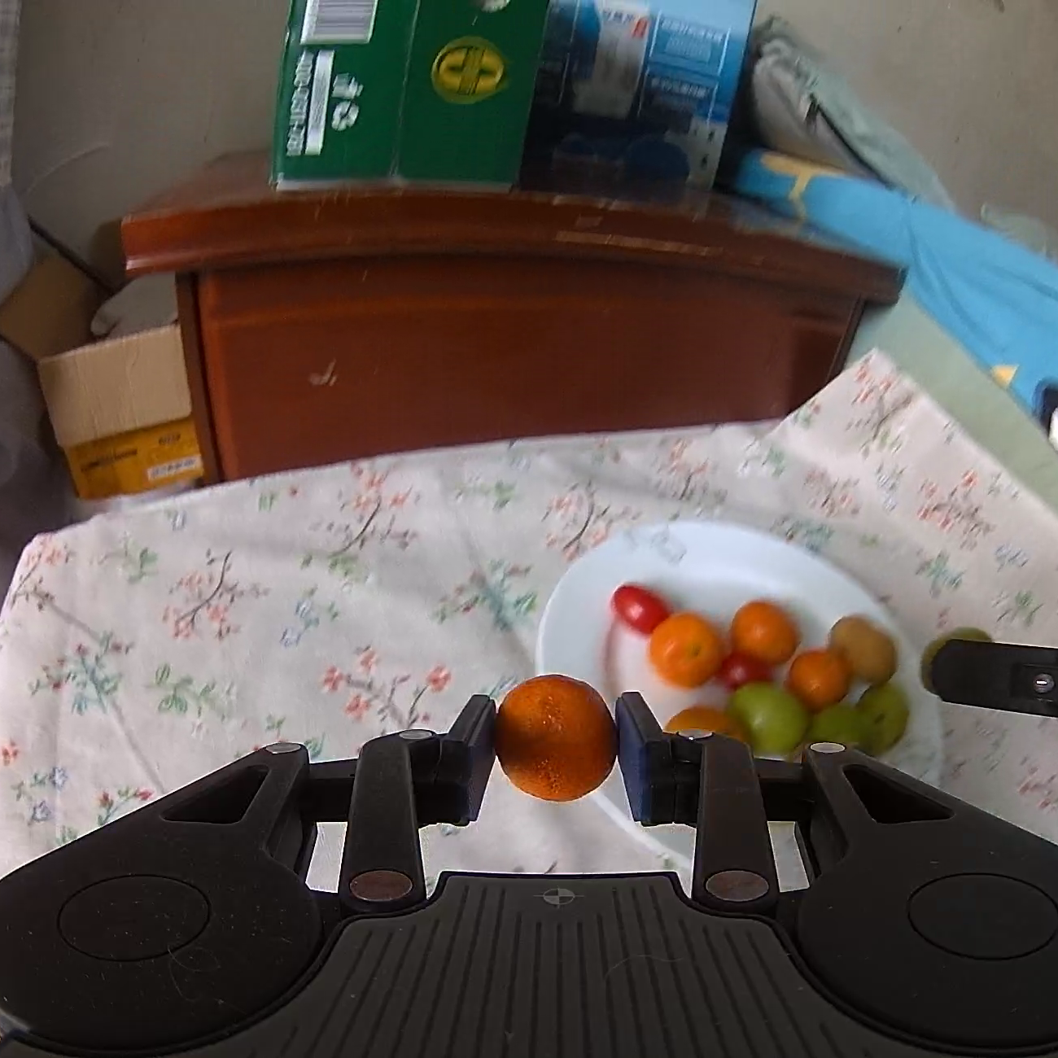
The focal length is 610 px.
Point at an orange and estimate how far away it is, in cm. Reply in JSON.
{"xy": [557, 736], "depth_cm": 13.8}
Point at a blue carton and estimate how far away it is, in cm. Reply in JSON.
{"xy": [638, 86], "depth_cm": 40.7}
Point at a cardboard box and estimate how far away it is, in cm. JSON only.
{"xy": [412, 89], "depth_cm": 19.5}
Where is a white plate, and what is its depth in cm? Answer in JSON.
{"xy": [706, 567], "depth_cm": 31.9}
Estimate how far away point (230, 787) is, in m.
0.08
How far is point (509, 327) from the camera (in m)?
0.31
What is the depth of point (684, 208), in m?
0.30
